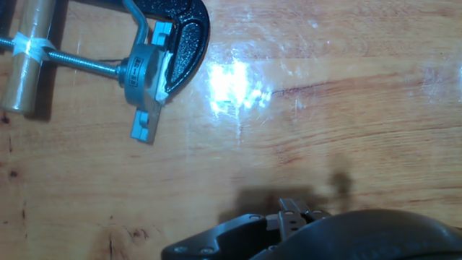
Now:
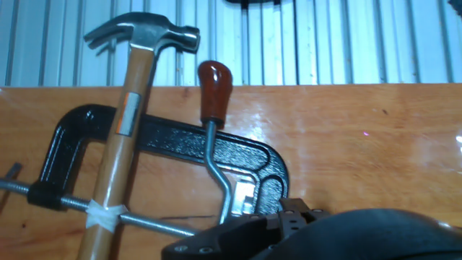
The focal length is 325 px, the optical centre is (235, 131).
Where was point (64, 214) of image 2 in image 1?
[3, 56]
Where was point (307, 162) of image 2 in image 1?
[230, 10]
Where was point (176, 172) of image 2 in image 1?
[104, 19]
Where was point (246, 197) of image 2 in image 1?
[162, 33]
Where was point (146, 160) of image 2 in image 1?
[75, 8]
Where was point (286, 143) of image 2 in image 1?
out of view
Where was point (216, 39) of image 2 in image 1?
out of view
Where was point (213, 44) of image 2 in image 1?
out of view
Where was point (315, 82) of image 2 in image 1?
out of view
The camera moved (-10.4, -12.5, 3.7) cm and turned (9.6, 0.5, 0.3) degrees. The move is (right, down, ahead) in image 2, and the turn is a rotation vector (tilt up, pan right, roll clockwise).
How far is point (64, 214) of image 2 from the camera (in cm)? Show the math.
Match in image 1: (3, 56)
Lens distortion: small
Corrected for the turn = (3, 56) rotated by (-9.6, -0.5, -0.3) degrees = (4, 113)
Disparity in y = 113 - 214 = -101 px
Pixels from centre = 113 - 131 = -18 px
Depth = (focal length * move down - pixels from centre * move ahead) / disparity = (325 * (-12.5) - (-18) * 3.7) / (-101) = (-4062.5 - (-66.6)) / (-101) = -3995.9 / (-101) = 39.6 cm
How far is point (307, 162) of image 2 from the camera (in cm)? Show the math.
Match in image 1: (230, 10)
Lens distortion: small
Corrected for the turn = (230, 10) rotated by (-9.6, -0.5, -0.3) degrees = (227, 69)
Disparity in y = 69 - 162 = -93 px
Pixels from centre = 69 - 131 = -62 px
Depth = (focal length * move down - pixels from centre * move ahead) / disparity = (325 * (-12.5) - (-62) * 3.7) / (-93) = (-4062.5 - (-229.4)) / (-93) = -3833.1 / (-93) = 41.2 cm
